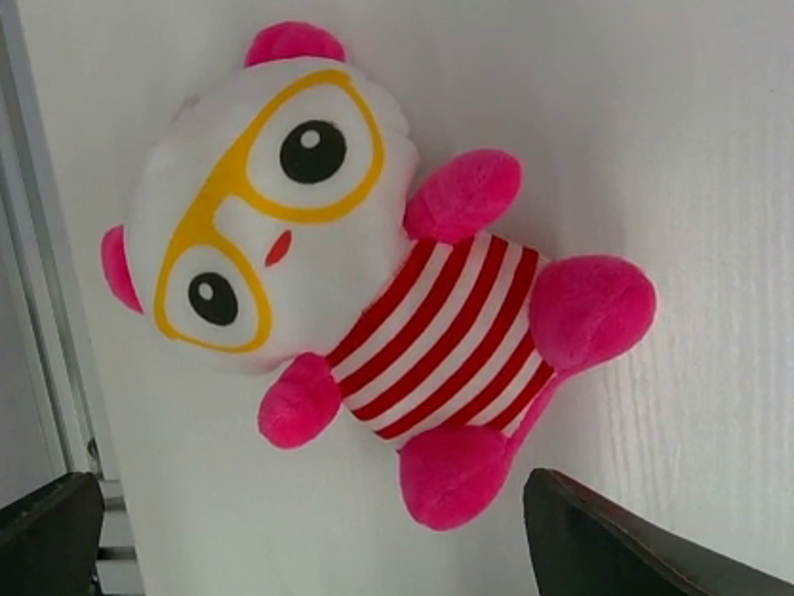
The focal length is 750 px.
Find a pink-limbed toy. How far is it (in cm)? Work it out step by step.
Pixel: (419, 347)
Edges: (183, 113), (534, 426)
Span in the image = √((534 - 183)² + (426 - 113)²) = 470 px
Real span ≈ 17.1 cm
Distance = focal length × real span / span in the image = 750 × 17.1 / 470 = 27.3 cm
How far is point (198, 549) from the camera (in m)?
0.38
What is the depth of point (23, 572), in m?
0.11
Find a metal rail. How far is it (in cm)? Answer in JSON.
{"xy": [48, 318], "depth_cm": 40.4}
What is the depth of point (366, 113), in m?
0.25
